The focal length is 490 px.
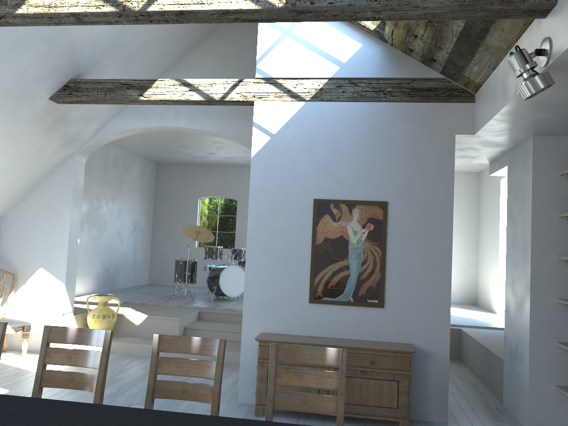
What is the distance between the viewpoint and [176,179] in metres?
12.0

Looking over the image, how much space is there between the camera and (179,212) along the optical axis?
11878 millimetres

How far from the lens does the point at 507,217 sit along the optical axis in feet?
17.8

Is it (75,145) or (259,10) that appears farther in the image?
(75,145)

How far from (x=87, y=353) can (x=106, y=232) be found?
699 cm

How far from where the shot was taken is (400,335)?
4773mm

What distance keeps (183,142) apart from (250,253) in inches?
192

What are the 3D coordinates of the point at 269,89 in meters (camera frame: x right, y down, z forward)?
(-0.15, -1.30, 5.15)

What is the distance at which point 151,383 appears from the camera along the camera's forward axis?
9.88 feet

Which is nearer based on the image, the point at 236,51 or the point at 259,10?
the point at 259,10

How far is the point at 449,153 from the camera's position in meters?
4.83

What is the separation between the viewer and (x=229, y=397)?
5084mm

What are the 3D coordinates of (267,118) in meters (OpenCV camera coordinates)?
(-0.17, -0.98, 5.11)

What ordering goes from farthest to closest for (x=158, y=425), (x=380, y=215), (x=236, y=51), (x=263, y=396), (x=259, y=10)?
(x=236, y=51) → (x=380, y=215) → (x=263, y=396) → (x=259, y=10) → (x=158, y=425)

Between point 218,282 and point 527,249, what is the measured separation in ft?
18.8

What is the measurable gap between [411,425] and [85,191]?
689 centimetres

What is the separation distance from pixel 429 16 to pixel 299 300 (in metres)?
2.89

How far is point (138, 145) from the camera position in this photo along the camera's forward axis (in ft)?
32.1

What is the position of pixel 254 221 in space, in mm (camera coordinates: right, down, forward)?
(-299, 88, 5052)

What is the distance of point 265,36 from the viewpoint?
5181mm

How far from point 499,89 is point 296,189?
2064 mm

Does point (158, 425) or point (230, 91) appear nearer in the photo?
point (158, 425)

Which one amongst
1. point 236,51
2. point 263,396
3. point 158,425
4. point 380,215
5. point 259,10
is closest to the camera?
point 158,425
